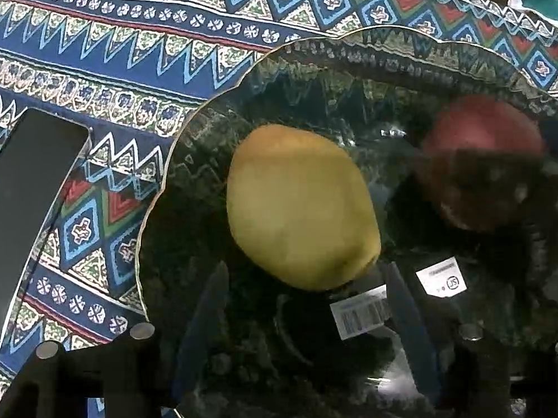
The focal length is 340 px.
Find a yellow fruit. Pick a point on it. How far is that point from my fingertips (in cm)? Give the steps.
Where the fingertips would meet: pixel (303, 265), depth ≈ 13.1 cm
Yellow fruit: pixel (301, 207), depth ≈ 13.4 cm
Forward = object depth − fingertip depth = 13.4 − 13.1 = 0.3 cm
Right of the fingertips ≈ -0.1 cm
Down from the fingertips ≈ -2.2 cm
Straight-line distance = √(forward² + right² + down²) = √(0.3² + (-0.1)² + (-2.2)²) = 2.2 cm
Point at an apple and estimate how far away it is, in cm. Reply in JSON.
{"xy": [482, 127], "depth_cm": 14.1}
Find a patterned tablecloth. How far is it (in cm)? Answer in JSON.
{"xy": [128, 34], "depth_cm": 22.0}
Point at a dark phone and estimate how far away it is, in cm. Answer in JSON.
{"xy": [10, 224], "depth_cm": 15.6}
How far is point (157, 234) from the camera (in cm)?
13.2
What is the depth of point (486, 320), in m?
0.162
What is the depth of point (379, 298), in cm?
16.7
